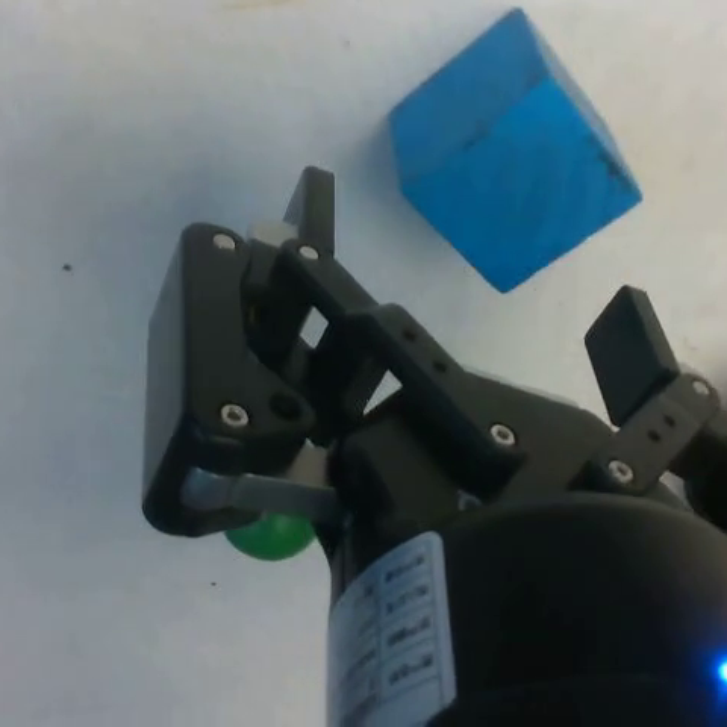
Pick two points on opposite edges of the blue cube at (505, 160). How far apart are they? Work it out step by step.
Actual size ≈ 6.7 cm
Endpoints: (439, 70), (570, 249)
Size in the image = sqrt((570 - 439)^2 + (249 - 70)^2) = 222 px
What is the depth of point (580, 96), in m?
0.266
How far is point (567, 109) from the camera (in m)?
0.236
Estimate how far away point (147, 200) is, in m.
0.306
